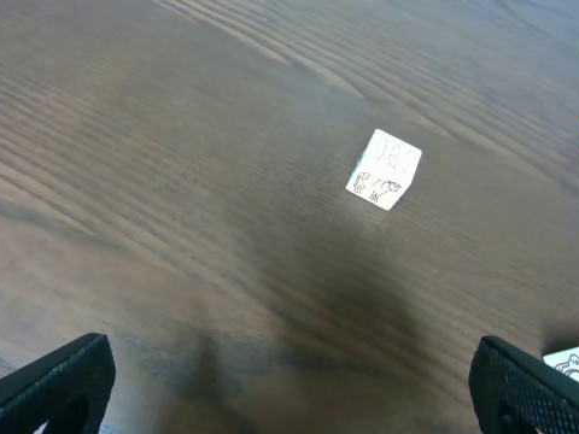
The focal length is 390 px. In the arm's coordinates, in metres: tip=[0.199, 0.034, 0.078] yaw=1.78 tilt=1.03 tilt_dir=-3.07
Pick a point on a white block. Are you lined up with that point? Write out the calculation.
White block: at (386, 166)
Spot straight below the gripper: (240, 400)
Error right in the picture ≈ 0.070 m
Error up in the picture ≈ 0.117 m
Picture right, in the arm's axes = (cos(yaw), sin(yaw)) = (cos(1.78), sin(1.78)) = (-0.208, 0.978)
Picture up, in the arm's axes = (-sin(yaw), cos(yaw)) = (-0.978, -0.208)
Move = error right · picture right + error up · picture up = 0.070 · (-0.208, 0.978) + 0.117 · (-0.978, -0.208) = (-0.129, 0.044) m
Target = tip + move = (0.199, 0.034) + (-0.129, 0.044) = (0.070, 0.078) m
Distance to move = √((-0.129)² + 0.044²) = 0.136 m
Lined up (within 0.02 m)? 0.136 ≥ 0.02, so no
